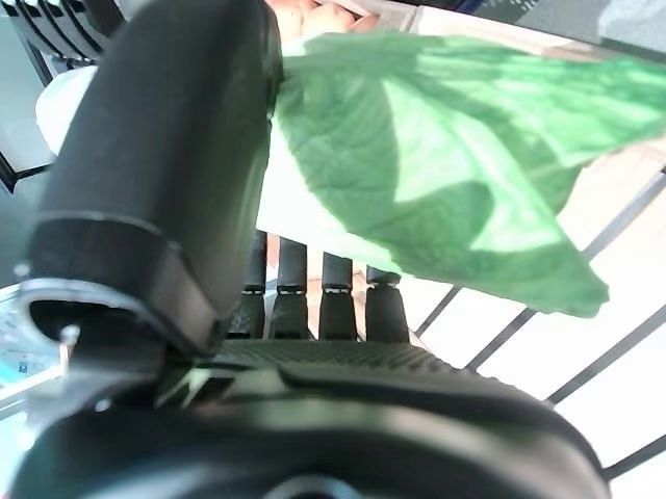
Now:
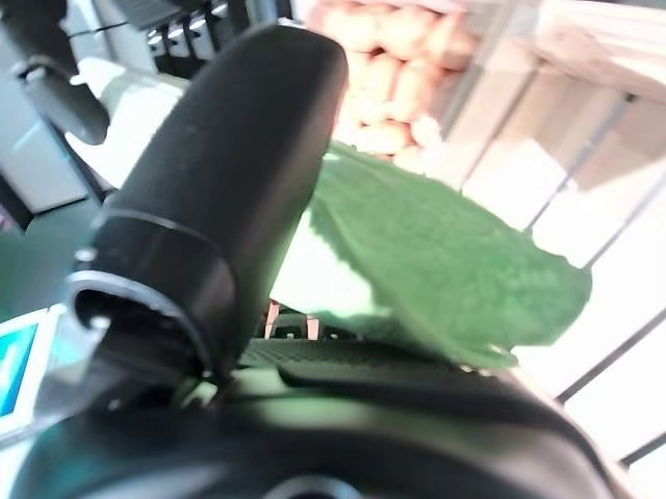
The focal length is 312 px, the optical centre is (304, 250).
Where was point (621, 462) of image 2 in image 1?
hidden
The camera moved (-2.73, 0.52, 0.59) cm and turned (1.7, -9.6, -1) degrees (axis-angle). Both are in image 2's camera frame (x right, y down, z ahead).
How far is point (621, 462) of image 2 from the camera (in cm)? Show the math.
Same point in image 1: hidden, so can't triangulate
Estimated depth ≈ 32.0 cm
